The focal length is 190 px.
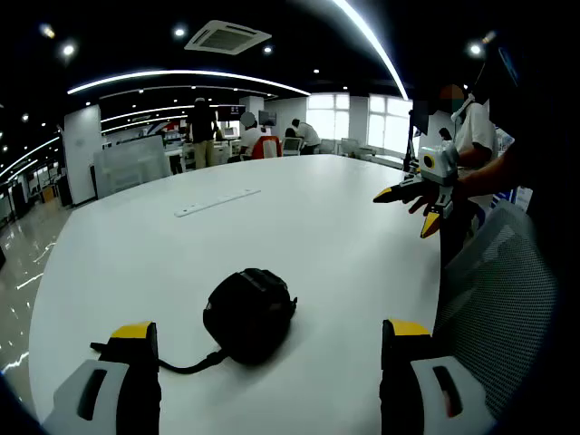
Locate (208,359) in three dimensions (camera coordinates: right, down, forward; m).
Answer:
(-0.078, 0.140, 0.161)

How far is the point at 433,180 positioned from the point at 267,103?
7692 millimetres

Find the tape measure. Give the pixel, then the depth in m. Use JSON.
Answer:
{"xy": [249, 313], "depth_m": 0.145}

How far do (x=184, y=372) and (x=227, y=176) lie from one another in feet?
2.629

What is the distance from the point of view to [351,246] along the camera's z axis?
349mm

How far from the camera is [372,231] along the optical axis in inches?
15.56

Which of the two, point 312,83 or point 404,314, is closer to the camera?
point 404,314

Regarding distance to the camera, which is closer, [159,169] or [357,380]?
[357,380]

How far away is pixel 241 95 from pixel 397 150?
5.384m

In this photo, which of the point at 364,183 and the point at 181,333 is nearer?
the point at 181,333

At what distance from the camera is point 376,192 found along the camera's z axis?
650mm

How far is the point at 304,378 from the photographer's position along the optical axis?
148 mm

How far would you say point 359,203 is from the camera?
0.543 meters

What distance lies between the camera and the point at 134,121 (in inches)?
166.24

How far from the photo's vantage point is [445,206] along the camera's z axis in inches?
9.77

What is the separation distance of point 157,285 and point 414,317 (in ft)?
1.255

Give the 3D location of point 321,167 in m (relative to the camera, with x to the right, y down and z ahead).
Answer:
(0.220, -0.343, 1.007)

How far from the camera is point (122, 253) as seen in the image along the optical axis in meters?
0.311
